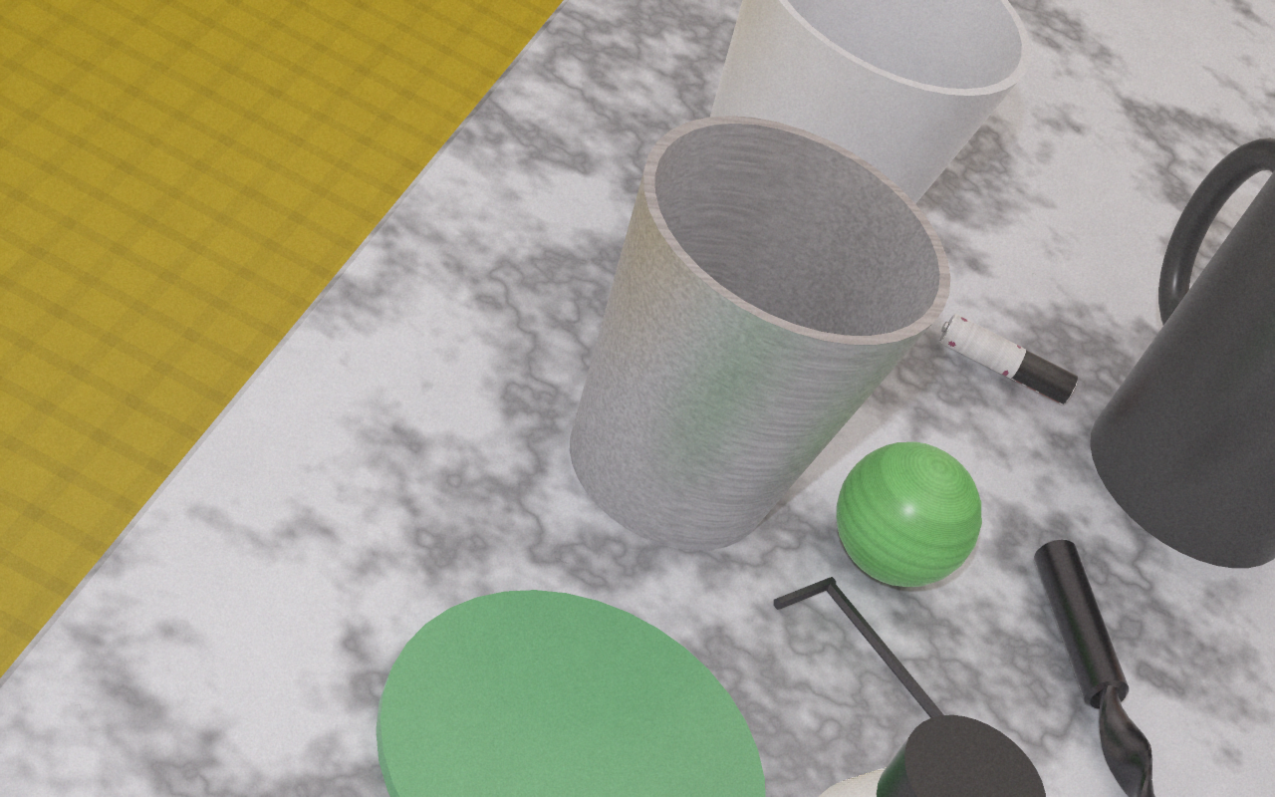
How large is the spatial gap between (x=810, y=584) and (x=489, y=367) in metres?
0.11

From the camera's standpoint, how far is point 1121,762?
575 mm

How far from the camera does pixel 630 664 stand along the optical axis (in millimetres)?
540

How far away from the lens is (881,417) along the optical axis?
0.65m

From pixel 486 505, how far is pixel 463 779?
9.1 centimetres

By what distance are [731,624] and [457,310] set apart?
4.87 inches

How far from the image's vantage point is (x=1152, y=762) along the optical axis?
0.59 metres

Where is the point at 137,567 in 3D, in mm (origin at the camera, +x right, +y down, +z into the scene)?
(-119, 40, 512)

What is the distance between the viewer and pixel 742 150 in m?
0.57

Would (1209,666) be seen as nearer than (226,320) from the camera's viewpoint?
Yes

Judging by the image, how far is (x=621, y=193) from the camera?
2.238 feet

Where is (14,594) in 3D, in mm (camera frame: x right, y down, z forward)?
(-440, 138, 1523)

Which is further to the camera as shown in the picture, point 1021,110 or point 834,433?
point 1021,110

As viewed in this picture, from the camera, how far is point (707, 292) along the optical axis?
51.2 centimetres

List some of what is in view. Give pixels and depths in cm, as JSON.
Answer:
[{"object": "cup", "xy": [727, 370], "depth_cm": 52.5}, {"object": "hex key", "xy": [867, 634], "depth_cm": 58.0}]

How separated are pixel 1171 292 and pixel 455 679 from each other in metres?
0.30

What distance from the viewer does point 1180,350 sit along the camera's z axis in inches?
25.05

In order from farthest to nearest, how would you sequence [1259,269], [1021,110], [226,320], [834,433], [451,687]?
[226,320] → [1021,110] → [1259,269] → [834,433] → [451,687]
